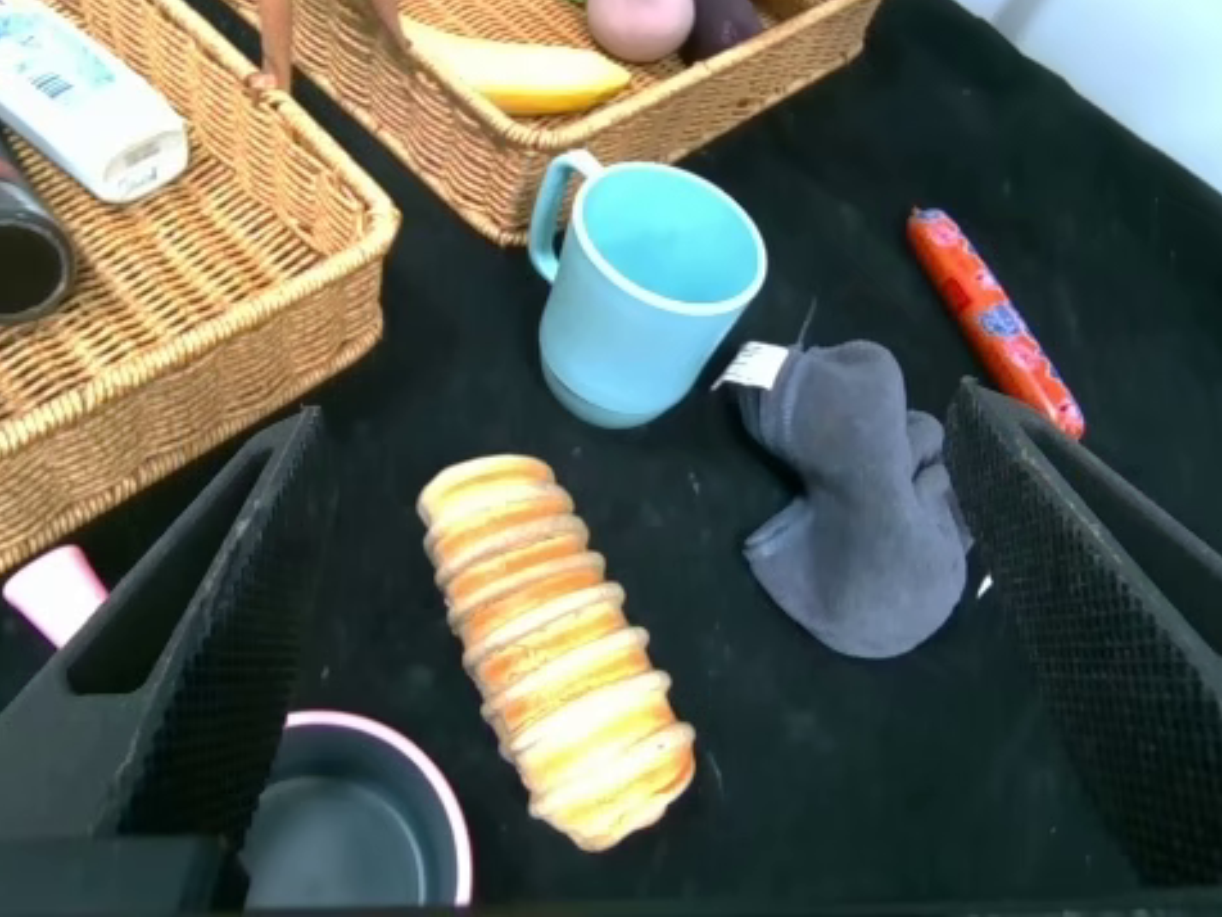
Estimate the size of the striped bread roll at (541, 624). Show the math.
Physical size ≈ 14.1 cm
Endpoints: (466, 463), (637, 828)
Apparent size = √((637 - 466)² + (828 - 463)²) = 403 px
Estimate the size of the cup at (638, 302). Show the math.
Physical size ≈ 11.3 cm
Endpoints: (617, 426), (662, 166)
Apparent size = √((662 - 617)² + (426 - 166)²) = 264 px
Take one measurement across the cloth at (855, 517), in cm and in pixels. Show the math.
Physical size ≈ 14.0 cm
Endpoints: (847, 345), (862, 656)
Apparent size = √((862 - 847)² + (656 - 345)²) = 311 px
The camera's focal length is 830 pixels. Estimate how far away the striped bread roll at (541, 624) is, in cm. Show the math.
Distance from the camera = focal length · physical size / apparent size = 830 · 14.1 / 403 = 29.0 cm
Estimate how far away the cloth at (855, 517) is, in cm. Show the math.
Distance from the camera = focal length · physical size / apparent size = 830 · 14.0 / 311 = 37.4 cm
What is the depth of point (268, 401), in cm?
33.9
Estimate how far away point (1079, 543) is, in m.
0.090
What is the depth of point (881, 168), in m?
0.550
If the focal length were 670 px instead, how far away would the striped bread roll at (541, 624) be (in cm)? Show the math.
Distance from the camera = focal length · physical size / apparent size = 670 · 14.1 / 403 = 23.4 cm
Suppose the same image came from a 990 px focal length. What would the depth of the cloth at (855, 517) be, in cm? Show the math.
Distance from the camera = focal length · physical size / apparent size = 990 · 14.0 / 311 = 44.6 cm
